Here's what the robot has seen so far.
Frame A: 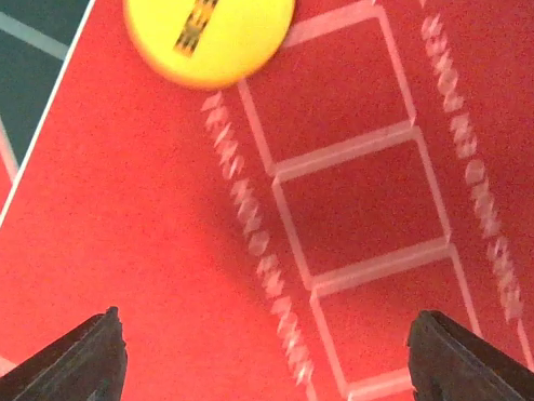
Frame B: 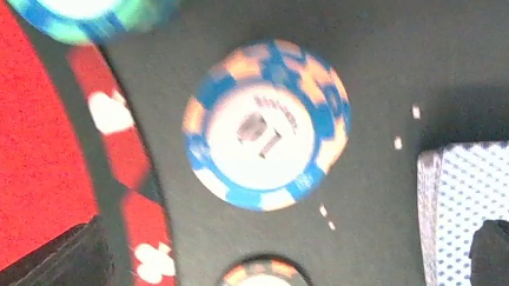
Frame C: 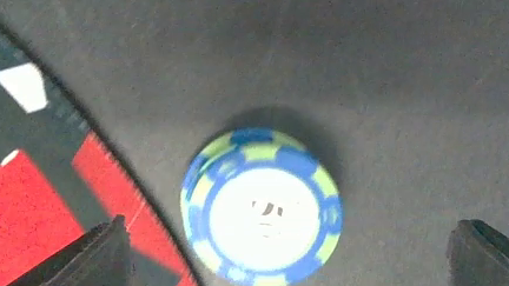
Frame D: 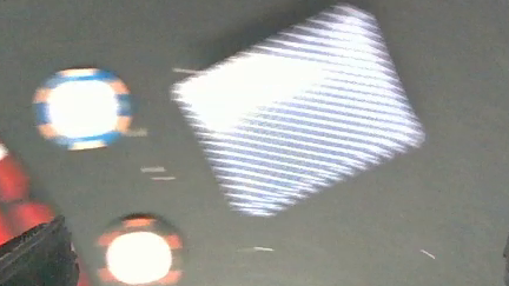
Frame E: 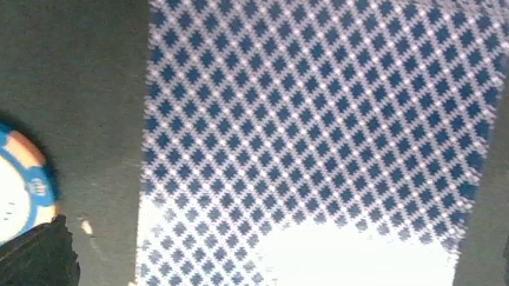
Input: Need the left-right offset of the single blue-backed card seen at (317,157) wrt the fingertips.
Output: right by 0.005 metres
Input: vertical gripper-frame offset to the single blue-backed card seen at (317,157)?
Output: up by 0.020 metres
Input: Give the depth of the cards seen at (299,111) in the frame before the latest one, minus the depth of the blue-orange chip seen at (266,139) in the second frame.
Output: 0.093 metres
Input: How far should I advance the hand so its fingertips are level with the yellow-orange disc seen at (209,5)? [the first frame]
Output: 0.060 metres
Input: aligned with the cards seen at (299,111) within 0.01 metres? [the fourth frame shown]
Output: no
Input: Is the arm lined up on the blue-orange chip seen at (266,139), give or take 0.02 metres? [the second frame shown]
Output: yes
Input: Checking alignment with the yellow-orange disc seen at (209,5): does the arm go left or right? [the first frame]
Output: left
